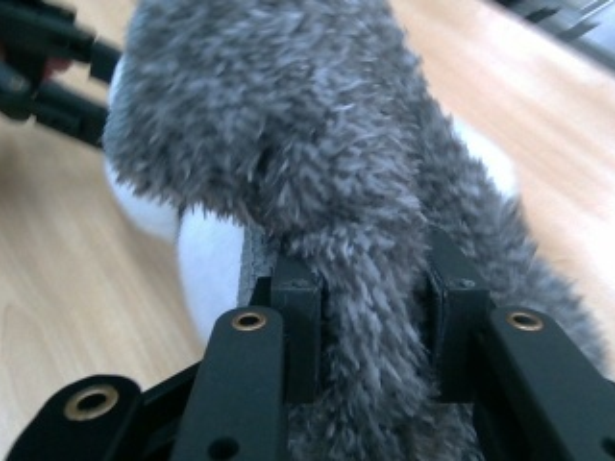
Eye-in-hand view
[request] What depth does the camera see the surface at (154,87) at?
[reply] 86 mm
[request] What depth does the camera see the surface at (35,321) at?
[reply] 251 mm
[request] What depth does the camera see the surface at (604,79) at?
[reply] 339 mm
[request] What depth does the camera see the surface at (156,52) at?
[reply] 87 mm
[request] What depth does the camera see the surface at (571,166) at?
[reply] 293 mm
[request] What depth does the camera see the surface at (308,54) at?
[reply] 86 mm
